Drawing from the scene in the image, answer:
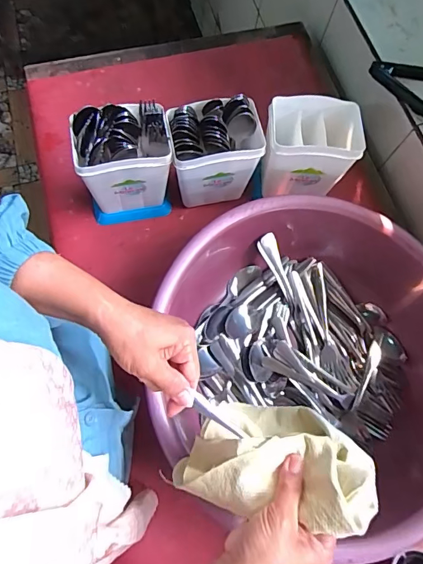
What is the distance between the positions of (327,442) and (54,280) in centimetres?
27.4

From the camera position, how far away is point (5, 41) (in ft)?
4.824

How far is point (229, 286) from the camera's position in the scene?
64.3 centimetres

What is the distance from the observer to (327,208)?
571 millimetres

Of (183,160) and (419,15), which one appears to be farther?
(419,15)

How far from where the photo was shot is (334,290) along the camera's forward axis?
655 millimetres

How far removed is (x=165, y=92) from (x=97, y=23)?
116.5 centimetres

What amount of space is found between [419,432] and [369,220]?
33.1cm

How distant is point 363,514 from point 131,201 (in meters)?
0.472

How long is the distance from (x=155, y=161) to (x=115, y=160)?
0.165ft

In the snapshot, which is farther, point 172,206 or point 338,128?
point 172,206

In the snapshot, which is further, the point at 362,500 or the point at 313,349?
the point at 313,349

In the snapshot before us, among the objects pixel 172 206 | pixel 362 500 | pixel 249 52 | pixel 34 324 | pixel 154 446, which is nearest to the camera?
pixel 34 324

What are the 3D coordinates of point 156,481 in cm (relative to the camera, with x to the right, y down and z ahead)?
(-6.8, 24.2, 57.7)

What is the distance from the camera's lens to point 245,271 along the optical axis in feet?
2.114

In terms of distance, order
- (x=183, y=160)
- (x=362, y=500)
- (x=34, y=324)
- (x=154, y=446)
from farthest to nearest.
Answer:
(x=154, y=446)
(x=183, y=160)
(x=362, y=500)
(x=34, y=324)

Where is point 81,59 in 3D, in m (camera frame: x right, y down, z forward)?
(-0.242, -0.419, 0.744)

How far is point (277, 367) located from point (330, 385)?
3.00 inches

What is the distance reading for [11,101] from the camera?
146.4 cm

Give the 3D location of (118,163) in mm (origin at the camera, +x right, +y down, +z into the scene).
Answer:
(-114, -149, 511)

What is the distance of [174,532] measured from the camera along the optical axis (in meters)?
0.557

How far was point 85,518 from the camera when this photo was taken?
0.292 meters

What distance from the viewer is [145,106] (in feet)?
1.743
